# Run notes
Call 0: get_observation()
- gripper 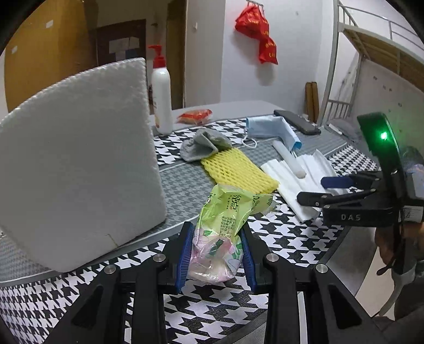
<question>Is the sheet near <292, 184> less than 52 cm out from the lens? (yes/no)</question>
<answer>Yes</answer>
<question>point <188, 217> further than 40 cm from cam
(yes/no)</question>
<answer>No</answer>
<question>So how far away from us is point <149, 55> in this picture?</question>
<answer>About 275.3 cm</answer>
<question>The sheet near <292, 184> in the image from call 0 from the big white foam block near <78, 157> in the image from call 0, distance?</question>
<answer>About 25.4 cm</answer>
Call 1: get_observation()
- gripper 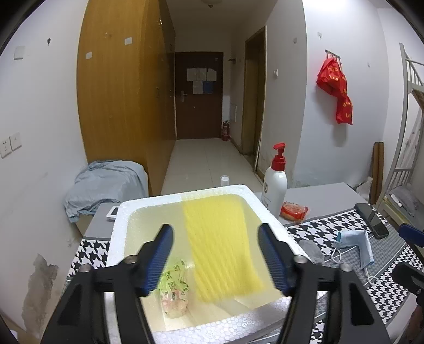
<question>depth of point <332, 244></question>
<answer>About 29.3 cm</answer>
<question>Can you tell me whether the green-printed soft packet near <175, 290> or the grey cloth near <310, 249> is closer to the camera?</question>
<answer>The green-printed soft packet</answer>
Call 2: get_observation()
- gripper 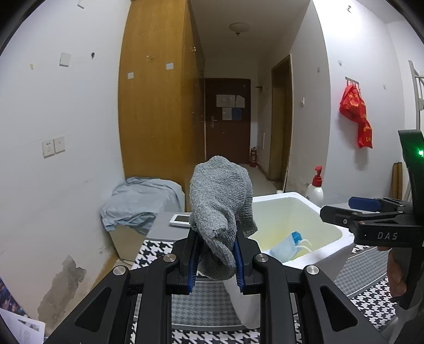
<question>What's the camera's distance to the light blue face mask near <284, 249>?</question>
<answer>About 22.6 cm</answer>
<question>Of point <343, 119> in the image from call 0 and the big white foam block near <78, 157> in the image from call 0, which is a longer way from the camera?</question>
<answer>Point <343, 119> in the image from call 0</answer>
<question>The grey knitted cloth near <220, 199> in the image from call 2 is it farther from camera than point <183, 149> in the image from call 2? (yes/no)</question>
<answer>No</answer>
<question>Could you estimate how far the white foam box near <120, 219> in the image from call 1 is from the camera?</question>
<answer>About 16.4 cm</answer>
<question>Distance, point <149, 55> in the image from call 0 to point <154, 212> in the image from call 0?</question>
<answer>About 385.1 cm</answer>
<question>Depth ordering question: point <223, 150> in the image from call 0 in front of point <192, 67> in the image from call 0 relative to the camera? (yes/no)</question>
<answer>Yes</answer>
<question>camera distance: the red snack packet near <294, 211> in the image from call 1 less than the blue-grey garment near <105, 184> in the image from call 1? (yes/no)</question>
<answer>Yes</answer>
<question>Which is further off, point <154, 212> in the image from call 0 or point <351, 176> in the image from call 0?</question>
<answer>Point <351, 176> in the image from call 0</answer>
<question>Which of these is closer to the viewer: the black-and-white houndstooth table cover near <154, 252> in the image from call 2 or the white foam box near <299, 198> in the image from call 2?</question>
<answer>The white foam box</answer>
